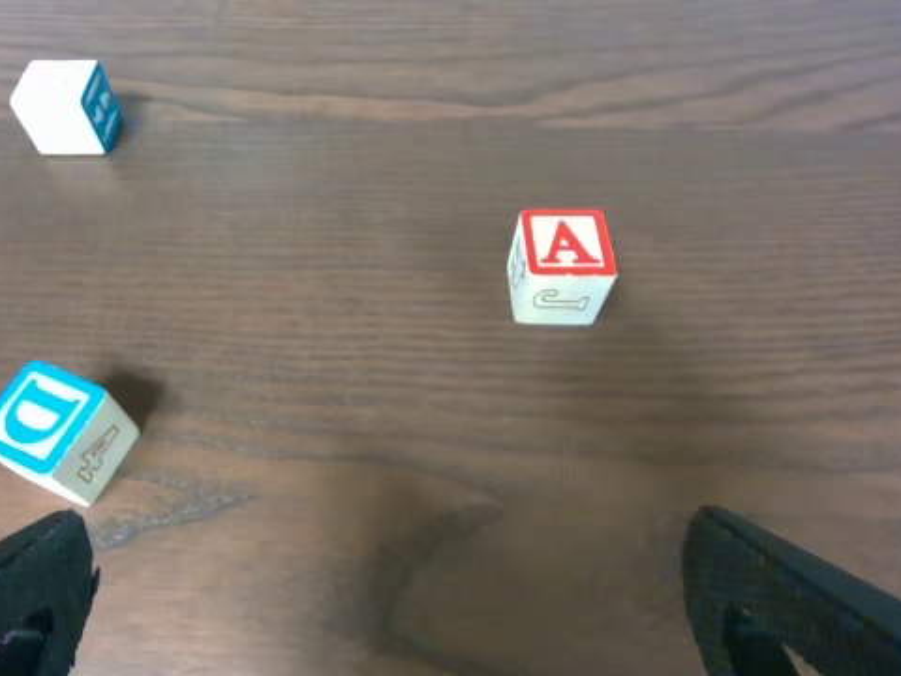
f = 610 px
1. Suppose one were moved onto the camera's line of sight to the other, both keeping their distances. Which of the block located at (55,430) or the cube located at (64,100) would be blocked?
the cube
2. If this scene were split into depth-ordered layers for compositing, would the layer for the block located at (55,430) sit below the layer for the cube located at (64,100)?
no
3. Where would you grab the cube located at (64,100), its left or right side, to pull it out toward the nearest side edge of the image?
left
